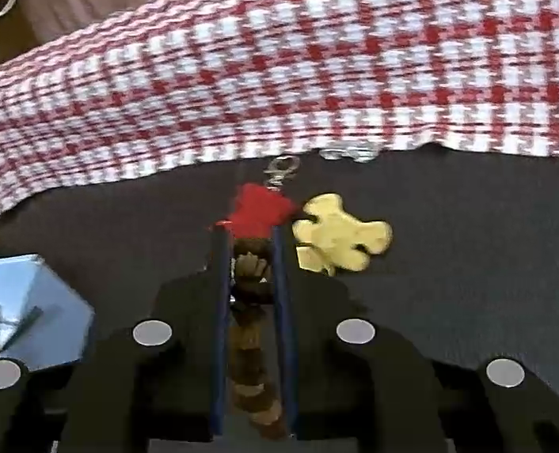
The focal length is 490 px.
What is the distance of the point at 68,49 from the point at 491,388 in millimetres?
439

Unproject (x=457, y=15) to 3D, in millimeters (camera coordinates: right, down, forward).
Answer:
(120, -134, 286)

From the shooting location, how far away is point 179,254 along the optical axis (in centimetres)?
35.2

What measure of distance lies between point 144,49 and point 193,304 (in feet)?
0.984

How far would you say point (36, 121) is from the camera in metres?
0.401

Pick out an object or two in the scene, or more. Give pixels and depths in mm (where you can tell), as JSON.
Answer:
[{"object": "brown beaded strand", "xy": [250, 365]}, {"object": "dark table", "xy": [526, 278], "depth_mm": 243}]

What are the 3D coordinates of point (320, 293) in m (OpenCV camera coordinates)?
(0.008, 0.014, 0.100)

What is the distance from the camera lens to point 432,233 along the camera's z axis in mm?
287

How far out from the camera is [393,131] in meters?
0.350

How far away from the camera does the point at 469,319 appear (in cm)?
24.3

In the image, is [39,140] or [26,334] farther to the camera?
[39,140]

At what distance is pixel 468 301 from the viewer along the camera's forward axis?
0.822 ft

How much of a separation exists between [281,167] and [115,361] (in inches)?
12.08

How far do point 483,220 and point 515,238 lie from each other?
0.024m

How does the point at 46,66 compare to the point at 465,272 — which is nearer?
the point at 465,272

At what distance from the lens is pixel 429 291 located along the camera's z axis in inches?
10.35

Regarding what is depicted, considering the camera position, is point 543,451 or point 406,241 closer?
point 543,451

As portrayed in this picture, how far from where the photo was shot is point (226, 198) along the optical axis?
37.7cm
